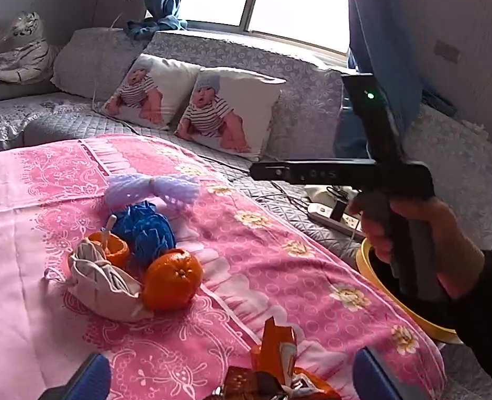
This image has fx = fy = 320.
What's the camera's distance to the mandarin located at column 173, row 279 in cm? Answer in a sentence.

From the lens, the mandarin located at column 173, row 279 is about 26.1 cm away.

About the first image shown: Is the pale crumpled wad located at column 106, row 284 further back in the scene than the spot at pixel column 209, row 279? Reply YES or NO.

NO

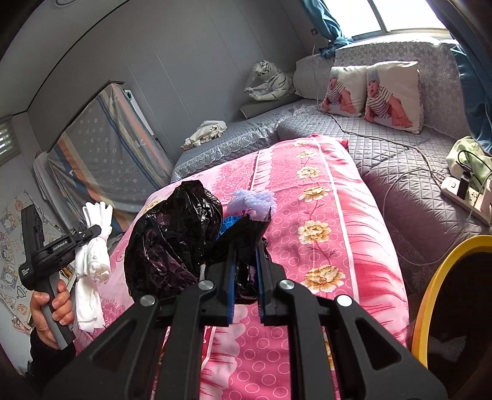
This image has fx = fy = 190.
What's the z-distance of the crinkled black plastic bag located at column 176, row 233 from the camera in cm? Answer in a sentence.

From the viewpoint of this photo, the crinkled black plastic bag located at column 176, row 233 is 12.9 cm away.

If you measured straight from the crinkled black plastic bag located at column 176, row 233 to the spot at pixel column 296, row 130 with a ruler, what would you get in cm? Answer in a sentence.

The vector from the crinkled black plastic bag located at column 176, row 233 to the spot at pixel column 296, row 130 has a length of 107.5 cm.

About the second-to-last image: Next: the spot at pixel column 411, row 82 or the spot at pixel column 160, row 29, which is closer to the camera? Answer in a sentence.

Looking at the spot at pixel column 411, row 82 and the spot at pixel column 160, row 29, what sits nearer the lens is the spot at pixel column 411, row 82.

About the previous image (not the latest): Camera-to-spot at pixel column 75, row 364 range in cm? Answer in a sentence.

From the lens, the spot at pixel column 75, row 364 is about 18.8 cm away.

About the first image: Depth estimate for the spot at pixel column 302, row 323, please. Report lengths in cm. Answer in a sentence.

The spot at pixel column 302, row 323 appears at a camera distance of 28.8 cm.

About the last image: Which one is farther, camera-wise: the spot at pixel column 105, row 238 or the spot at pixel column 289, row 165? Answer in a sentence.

Comparing the spot at pixel column 105, row 238 with the spot at pixel column 289, row 165, the object at greater depth is the spot at pixel column 289, row 165.

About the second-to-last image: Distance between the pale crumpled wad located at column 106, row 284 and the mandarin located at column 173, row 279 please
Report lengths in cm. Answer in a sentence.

The segment joining the pale crumpled wad located at column 106, row 284 and the mandarin located at column 173, row 279 has a length of 5.9 cm.

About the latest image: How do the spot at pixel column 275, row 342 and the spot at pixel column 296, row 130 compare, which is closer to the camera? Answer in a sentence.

Measured from the camera, the closer of the spot at pixel column 275, row 342 and the spot at pixel column 296, row 130 is the spot at pixel column 275, row 342.

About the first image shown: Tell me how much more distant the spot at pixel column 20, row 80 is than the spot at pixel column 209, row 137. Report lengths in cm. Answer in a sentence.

Taking the spot at pixel column 209, row 137 as the reference, the spot at pixel column 20, row 80 is farther away by 36.1 cm.

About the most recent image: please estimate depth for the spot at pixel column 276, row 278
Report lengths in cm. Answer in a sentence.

The z-distance from the camera to the spot at pixel column 276, row 278 is 8.6 cm.

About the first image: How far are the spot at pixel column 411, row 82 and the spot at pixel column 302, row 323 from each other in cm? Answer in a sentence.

Measured point to point, the spot at pixel column 411, row 82 and the spot at pixel column 302, row 323 are 121.3 cm apart.

